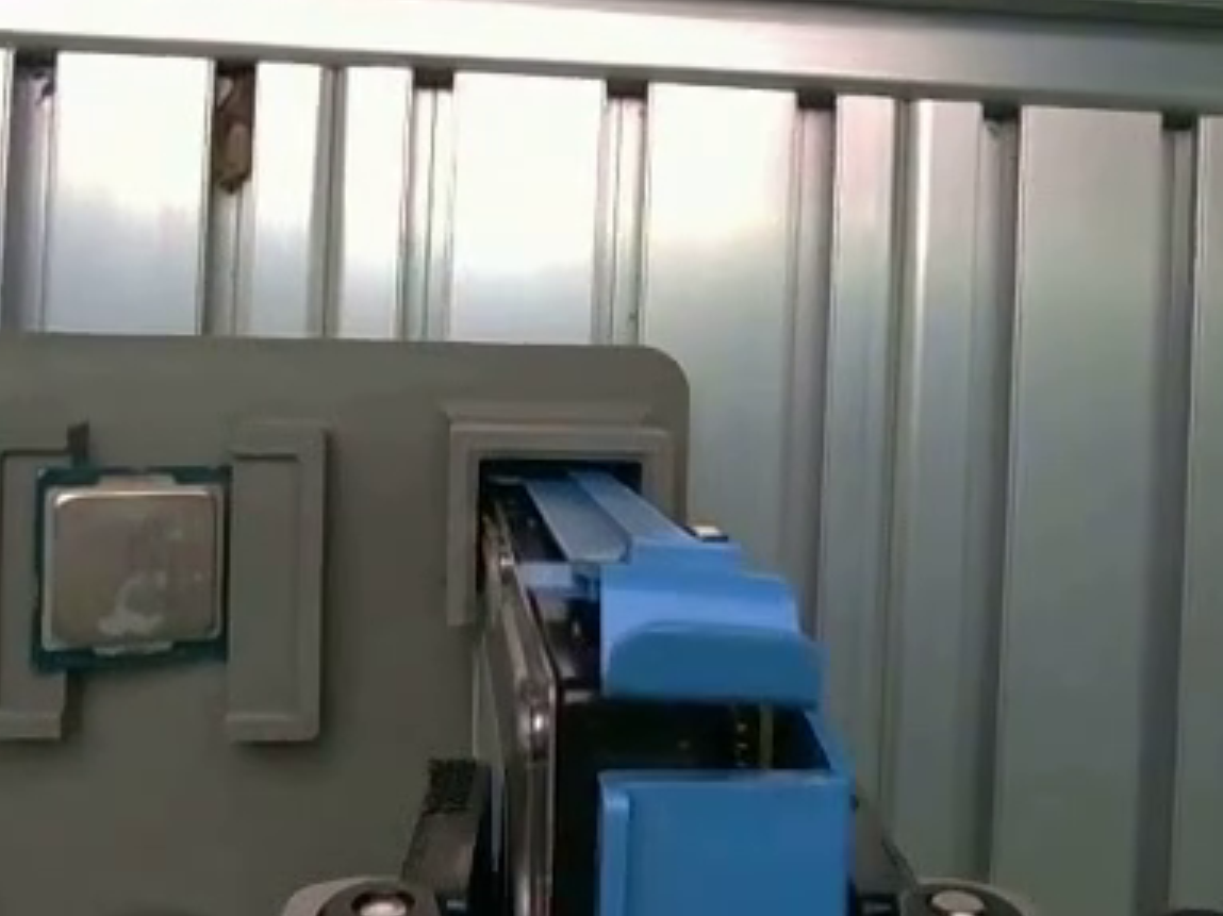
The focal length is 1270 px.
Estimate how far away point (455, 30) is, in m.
0.259
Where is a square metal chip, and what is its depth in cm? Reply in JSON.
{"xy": [132, 566], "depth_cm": 23.7}
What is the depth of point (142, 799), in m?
0.245
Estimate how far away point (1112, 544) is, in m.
0.268
